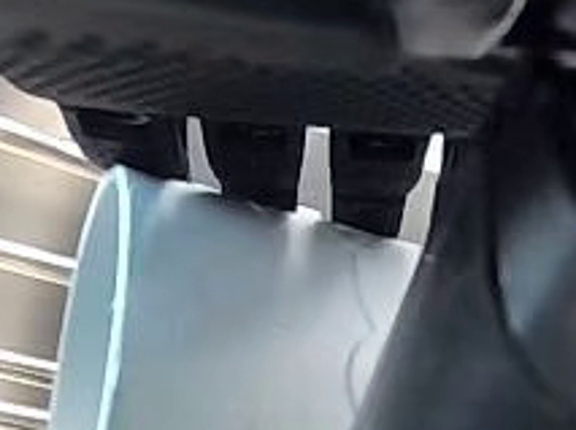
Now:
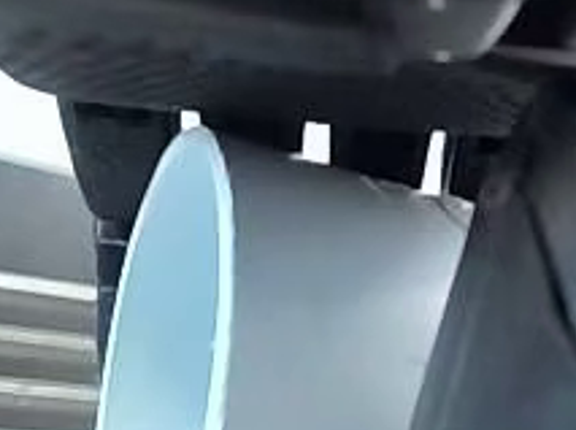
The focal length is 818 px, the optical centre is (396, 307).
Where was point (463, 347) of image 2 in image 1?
moved
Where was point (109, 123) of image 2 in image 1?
on the gripper
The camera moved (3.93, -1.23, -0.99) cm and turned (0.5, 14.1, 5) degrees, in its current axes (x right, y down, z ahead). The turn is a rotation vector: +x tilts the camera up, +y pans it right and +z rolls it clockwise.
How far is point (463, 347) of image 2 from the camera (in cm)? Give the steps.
In image 1: it moved, so can't triangulate
Depth ≈ 6.3 cm
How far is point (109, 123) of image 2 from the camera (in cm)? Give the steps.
In image 1: it moves with the camera, so can't triangulate
Depth ≈ 13.4 cm
